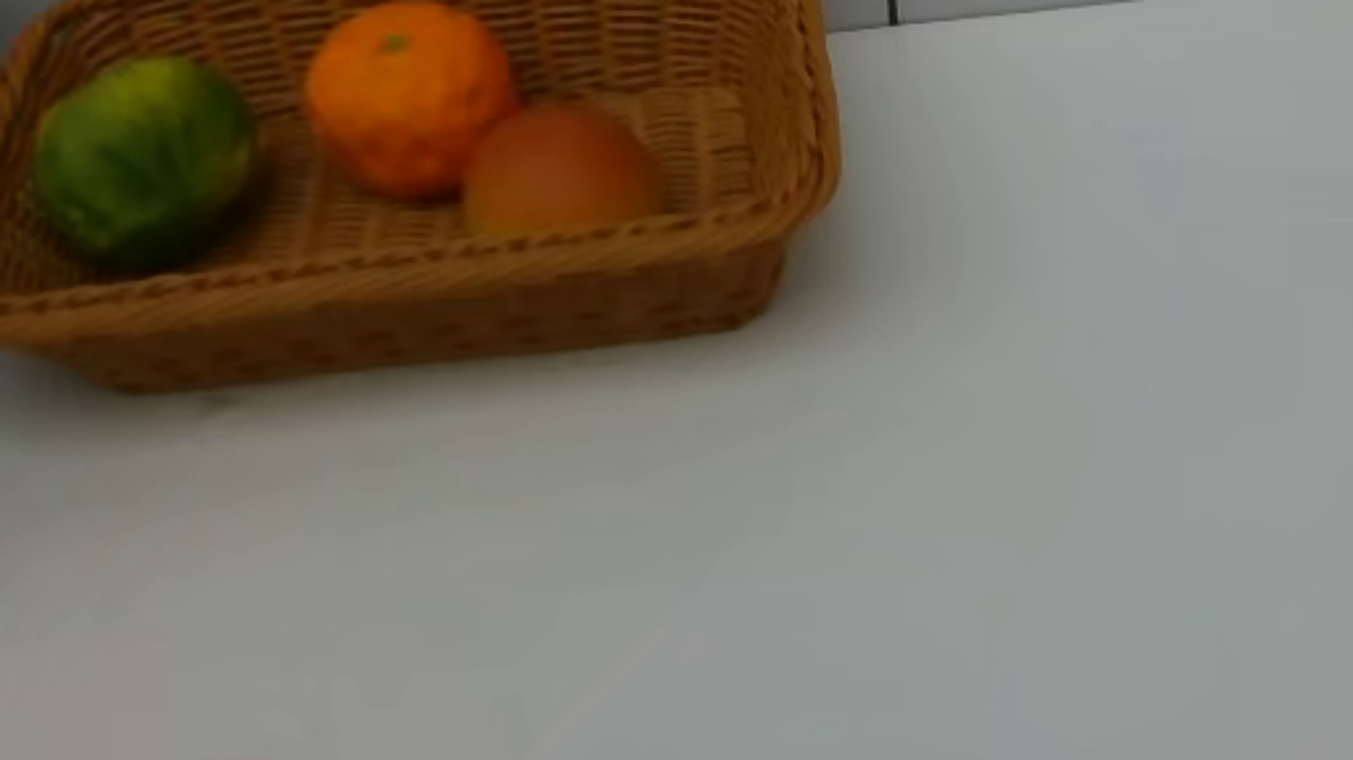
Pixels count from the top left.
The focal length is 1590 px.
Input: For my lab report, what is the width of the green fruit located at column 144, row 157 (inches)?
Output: about 3.0 in
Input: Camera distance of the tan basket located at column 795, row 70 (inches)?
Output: about 21.6 in
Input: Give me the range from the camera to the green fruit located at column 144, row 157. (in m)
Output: about 0.532 m
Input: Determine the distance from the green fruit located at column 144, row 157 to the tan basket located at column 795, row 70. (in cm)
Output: about 21.8 cm
